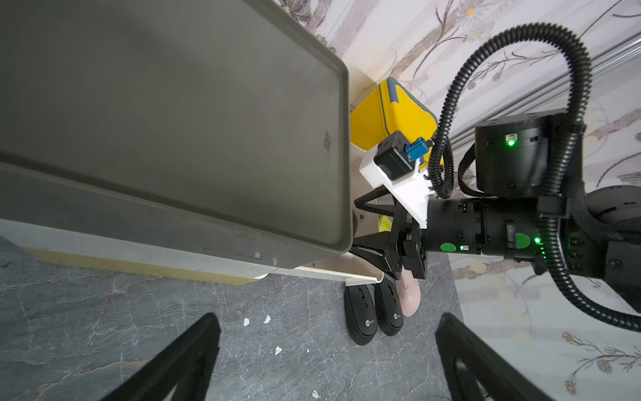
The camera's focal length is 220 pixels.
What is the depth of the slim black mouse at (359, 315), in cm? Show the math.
Real size: about 5.6 cm
Edges: (345, 317), (375, 313)
Size in pixels = sqrt((375 - 345)^2 + (317 - 313)^2) = 30 px
Distance from the camera = focal length * real size / size in pixels = 220 * 5.6 / 30 = 41.1 cm
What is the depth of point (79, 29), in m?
0.107
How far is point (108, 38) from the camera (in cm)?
11.4
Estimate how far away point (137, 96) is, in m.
0.114
